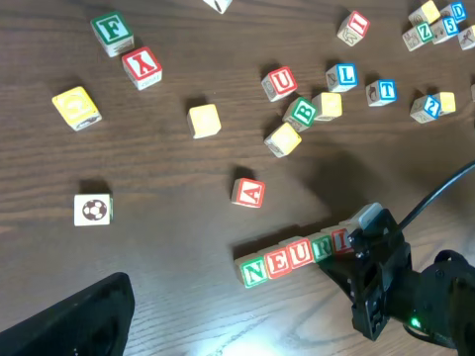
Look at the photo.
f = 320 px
**Question:** As viewed from the wrist camera, by how much is the blue-faced cube at (341,78) above or below the gripper's line?
**Answer:** up 0.2 centimeters

**Question:** Tell me whether the yellow cube at (203,122) is left or right of the end effector.
[A] left
[B] right
**Answer:** [A] left

**Question:** Tell me which way, left or right, the TCP should go for the blue-faced cube at (341,78).
[A] right
[B] left
**Answer:** [A] right

**Question:** How far away does the blue-faced cube at (341,78) sit from the point where this was shot?
[A] 43.6 centimeters
[B] 99.5 centimeters
[C] 65.9 centimeters
**Answer:** [A] 43.6 centimeters

**Question:** Is the yellow cube at (203,122) still farther away than 20 centimeters along the line the tool tip is pointing?
[A] Yes
[B] No
**Answer:** [A] Yes

